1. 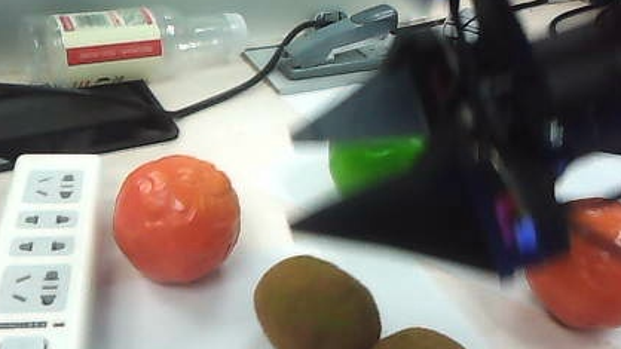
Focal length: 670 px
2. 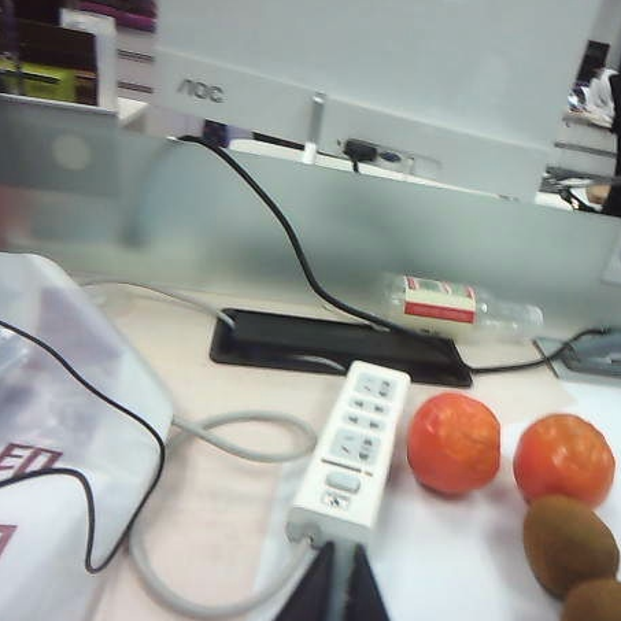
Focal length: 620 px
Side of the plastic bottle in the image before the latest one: left.
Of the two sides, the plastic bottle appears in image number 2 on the right.
